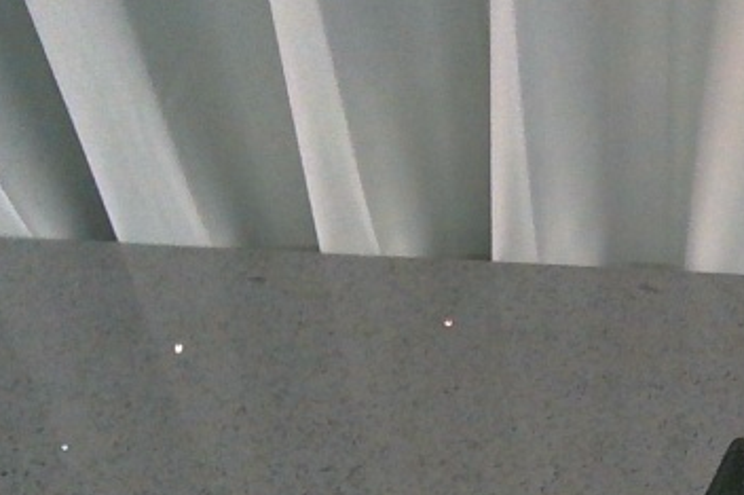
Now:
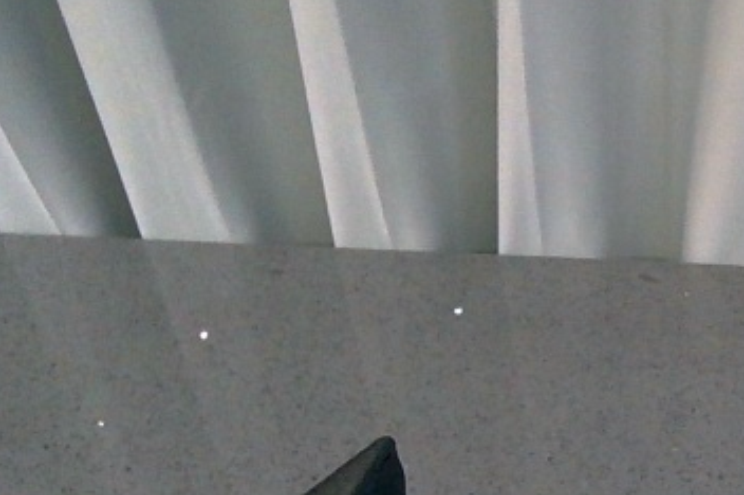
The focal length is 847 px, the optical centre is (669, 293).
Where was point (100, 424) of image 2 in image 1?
[63, 447]
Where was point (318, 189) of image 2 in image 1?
[302, 191]
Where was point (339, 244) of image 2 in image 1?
[324, 249]
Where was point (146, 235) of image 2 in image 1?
[122, 239]
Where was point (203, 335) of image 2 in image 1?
[178, 348]
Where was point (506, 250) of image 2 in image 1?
[499, 257]
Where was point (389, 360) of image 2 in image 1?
[374, 377]
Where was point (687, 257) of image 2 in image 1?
[690, 265]
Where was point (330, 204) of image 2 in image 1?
[315, 207]
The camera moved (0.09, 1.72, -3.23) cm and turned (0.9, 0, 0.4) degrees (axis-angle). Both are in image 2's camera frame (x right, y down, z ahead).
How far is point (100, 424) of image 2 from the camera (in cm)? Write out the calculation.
Match in image 1: (63, 447)
Lens distortion: too large to triangulate
Estimated depth: about 49.5 cm
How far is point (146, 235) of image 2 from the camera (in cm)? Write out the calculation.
Match in image 1: (122, 239)
Lens distortion: small
Without the rotation = (122, 239) rotated by (-0.9, 0, -0.4) degrees = (122, 256)
Parallax in x = 122 - 146 = -24 px
Pixels from centre = 122 - 669 = -547 px
Depth = (focal length * move right - pixels from centre * move ahead) / parallax = (847 * 0.09 - (-547) * (-3.23)) / (-24) = (76.23 - 1766.81) / (-24) = -1690.58 / (-24) = 70.4 cm
